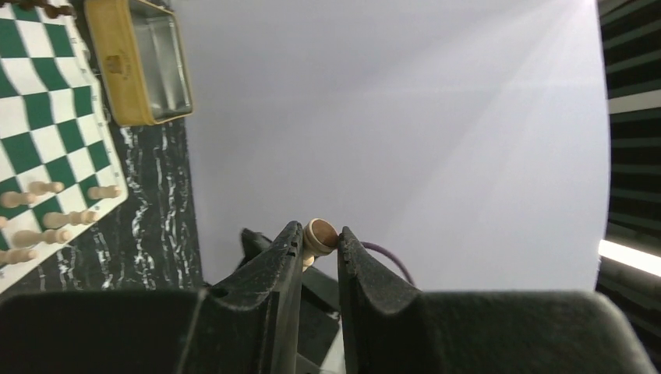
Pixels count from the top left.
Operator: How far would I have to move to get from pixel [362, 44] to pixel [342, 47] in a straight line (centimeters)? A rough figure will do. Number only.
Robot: 5
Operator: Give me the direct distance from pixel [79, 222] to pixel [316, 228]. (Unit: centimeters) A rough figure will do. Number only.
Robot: 34
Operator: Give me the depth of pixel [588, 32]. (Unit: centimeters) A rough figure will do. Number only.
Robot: 78
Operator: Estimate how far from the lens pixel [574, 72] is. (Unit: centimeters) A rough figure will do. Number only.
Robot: 78
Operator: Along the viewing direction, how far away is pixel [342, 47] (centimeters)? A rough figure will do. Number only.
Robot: 78
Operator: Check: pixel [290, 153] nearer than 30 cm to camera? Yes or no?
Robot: no
